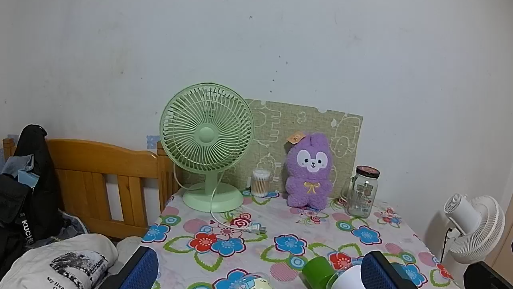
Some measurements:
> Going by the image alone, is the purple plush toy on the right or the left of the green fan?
right
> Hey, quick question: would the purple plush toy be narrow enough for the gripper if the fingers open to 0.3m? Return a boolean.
true
